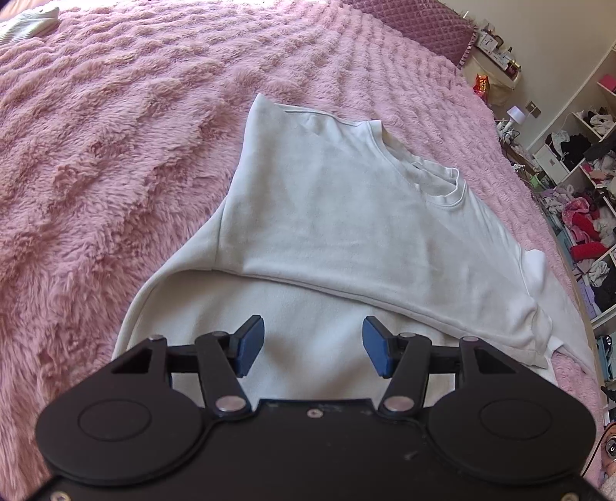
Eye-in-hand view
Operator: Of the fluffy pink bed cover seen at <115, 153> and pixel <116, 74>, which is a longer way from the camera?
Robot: Pixel <116, 74>, I'd say.
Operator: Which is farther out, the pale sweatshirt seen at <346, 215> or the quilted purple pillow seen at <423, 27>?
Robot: The quilted purple pillow, by depth.
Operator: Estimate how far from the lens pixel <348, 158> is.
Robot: About 295 millimeters from the camera.
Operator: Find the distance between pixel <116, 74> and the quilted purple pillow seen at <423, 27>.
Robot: Just about 1718 millimeters.
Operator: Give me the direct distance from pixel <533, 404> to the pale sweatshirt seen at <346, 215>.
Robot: The distance is about 201 millimeters.
